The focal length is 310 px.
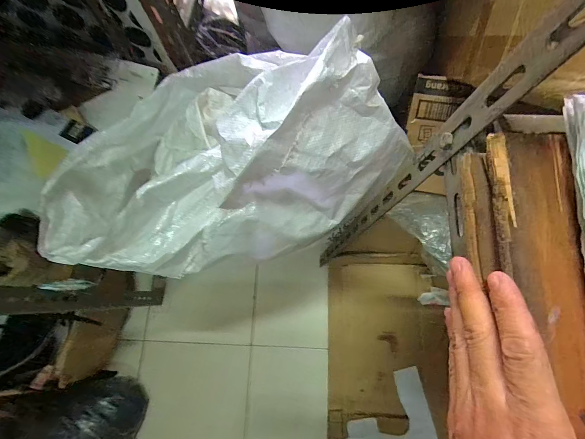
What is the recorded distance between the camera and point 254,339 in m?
0.87

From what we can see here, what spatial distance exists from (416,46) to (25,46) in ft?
2.29

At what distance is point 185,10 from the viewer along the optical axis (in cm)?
64.6

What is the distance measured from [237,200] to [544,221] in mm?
310

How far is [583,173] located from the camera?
0.18m

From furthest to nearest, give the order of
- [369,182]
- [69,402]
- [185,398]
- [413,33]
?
1. [185,398]
2. [69,402]
3. [413,33]
4. [369,182]

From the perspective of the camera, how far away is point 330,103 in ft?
1.17

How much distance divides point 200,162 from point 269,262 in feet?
1.79

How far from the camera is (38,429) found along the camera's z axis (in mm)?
693

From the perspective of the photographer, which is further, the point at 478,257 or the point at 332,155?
the point at 332,155

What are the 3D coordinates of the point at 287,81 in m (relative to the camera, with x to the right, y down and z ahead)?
(-0.006, -0.148, 0.330)

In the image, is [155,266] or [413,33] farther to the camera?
[413,33]

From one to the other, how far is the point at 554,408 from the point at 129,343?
951mm

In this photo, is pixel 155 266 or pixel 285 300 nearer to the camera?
pixel 155 266

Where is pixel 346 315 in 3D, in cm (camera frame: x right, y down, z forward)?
(15.1, 26.9, 85.8)

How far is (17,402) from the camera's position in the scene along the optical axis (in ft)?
2.14

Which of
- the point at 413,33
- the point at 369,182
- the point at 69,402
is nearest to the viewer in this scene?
the point at 369,182

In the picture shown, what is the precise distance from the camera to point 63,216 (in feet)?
1.38

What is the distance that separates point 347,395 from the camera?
807 mm

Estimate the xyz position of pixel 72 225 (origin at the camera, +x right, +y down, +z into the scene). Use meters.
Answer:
(-0.304, 0.008, 0.421)

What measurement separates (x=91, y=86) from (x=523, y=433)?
73.8 cm

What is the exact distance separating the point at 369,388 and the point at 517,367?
0.75 metres

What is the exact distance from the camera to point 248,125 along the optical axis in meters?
0.34
